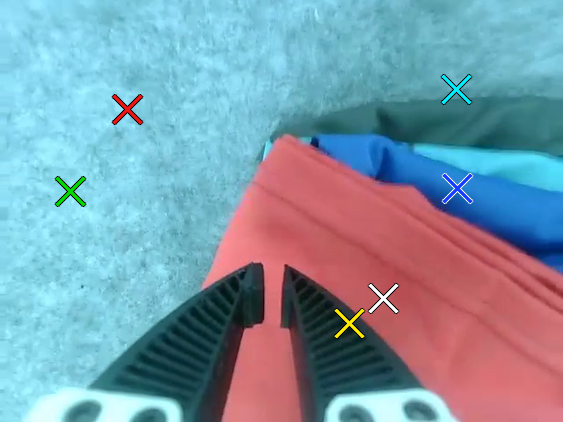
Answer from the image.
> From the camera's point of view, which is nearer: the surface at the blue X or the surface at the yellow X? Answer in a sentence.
The nearer one is the surface at the yellow X.
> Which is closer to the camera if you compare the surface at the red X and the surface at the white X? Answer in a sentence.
The surface at the white X is closest.
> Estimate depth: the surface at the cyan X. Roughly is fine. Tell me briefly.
Close to 182 mm.
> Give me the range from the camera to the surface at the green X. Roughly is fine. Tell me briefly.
Maybe 180 mm.
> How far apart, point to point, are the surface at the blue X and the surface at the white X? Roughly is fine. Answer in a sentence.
I'd say 48 mm.
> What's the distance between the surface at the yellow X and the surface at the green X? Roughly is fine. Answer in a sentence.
They're about 144 mm apart.
